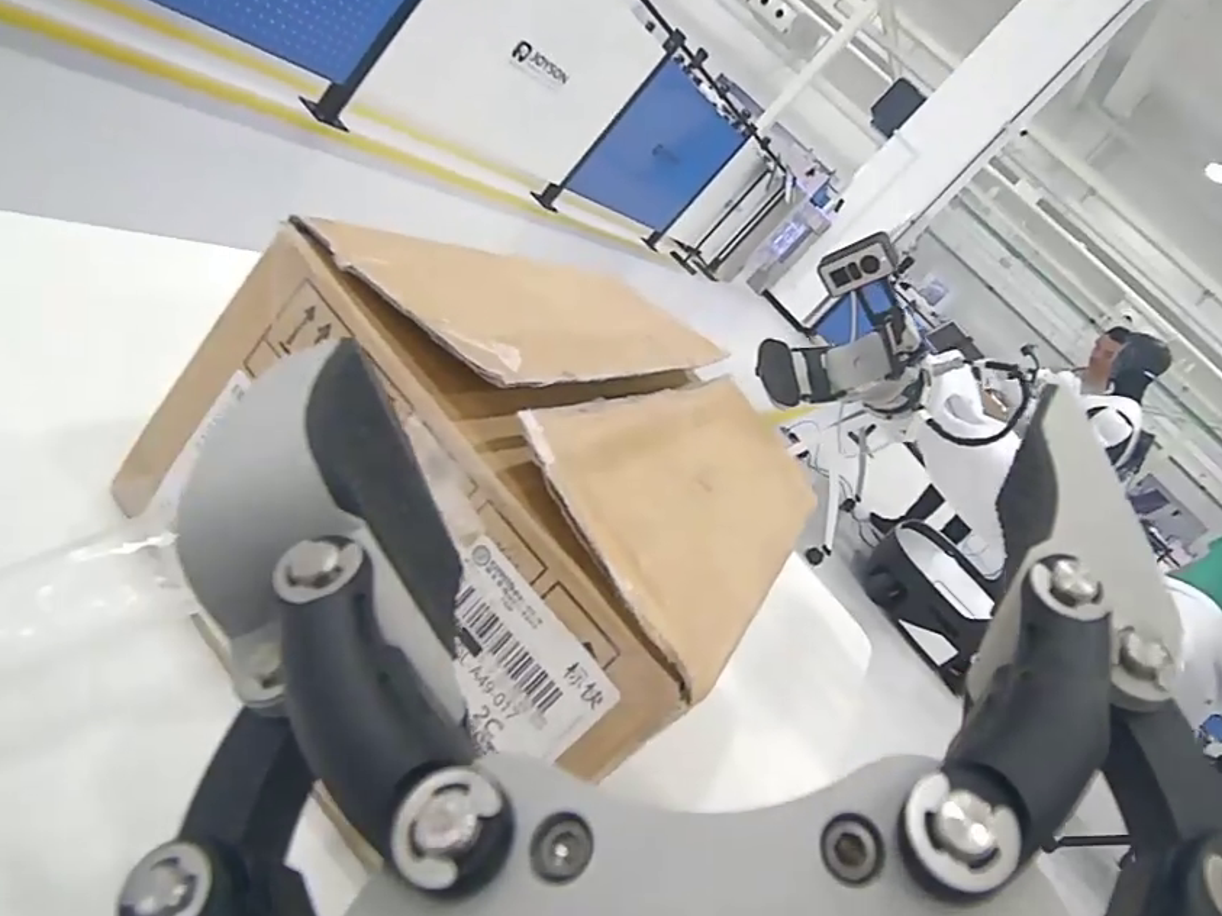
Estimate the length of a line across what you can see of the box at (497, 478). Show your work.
Real size ≈ 24.6 cm
Edges: (231, 302), (740, 638)
Size in the image = √((740 - 231)² + (638 - 302)²) = 610 px
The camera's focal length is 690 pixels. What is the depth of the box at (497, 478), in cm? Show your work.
Depth = focal length × real size / size in the image = 690 × 24.6 / 610 = 27.8 cm
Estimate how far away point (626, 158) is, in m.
3.88
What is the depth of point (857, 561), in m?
3.09
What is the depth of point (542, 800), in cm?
6.1
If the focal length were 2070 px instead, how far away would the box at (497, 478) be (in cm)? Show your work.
Depth = focal length × real size / size in the image = 2070 × 24.6 / 610 = 83.5 cm
